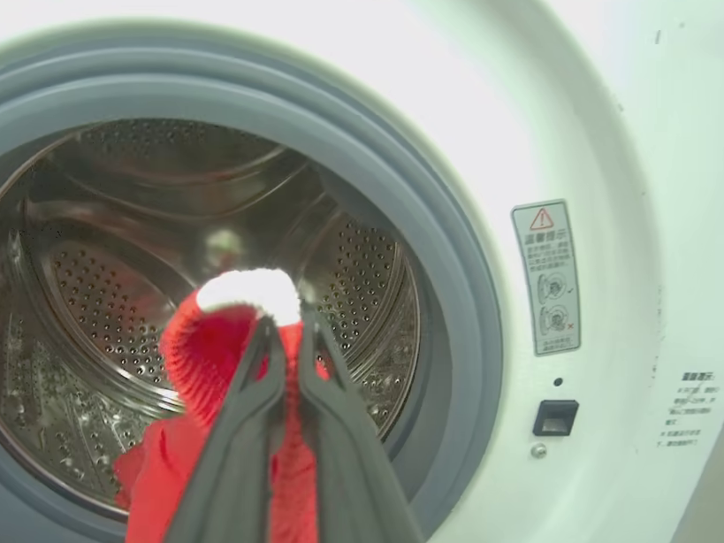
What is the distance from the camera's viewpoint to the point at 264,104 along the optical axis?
16.9cm

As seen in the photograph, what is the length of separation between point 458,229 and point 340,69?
85mm

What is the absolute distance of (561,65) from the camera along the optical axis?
0.188m

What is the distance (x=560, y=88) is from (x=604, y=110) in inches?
0.79

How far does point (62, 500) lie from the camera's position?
0.255 m

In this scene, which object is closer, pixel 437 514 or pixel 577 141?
pixel 577 141

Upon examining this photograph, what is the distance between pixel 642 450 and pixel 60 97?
32.7 cm

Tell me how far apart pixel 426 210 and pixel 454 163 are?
0.023 m

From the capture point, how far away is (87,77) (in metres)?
0.155

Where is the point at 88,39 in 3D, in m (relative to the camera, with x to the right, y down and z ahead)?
(-0.103, -0.089, 0.150)

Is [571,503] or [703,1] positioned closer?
[703,1]

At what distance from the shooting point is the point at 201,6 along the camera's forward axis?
0.156 m

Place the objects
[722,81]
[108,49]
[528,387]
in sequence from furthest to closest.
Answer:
[528,387]
[722,81]
[108,49]

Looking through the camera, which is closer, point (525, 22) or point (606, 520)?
point (525, 22)

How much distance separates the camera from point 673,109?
0.626ft

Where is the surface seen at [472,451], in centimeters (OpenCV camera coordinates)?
(6.0, 10.0, 24.5)

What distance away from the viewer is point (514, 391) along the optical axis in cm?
24.1

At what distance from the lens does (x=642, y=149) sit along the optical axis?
0.198m

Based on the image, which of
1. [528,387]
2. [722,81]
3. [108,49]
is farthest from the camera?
[528,387]

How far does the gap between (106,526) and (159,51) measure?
298mm

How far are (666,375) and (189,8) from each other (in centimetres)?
27.4

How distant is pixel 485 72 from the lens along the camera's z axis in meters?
0.187

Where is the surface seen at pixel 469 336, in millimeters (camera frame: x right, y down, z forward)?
(53, 33, 224)
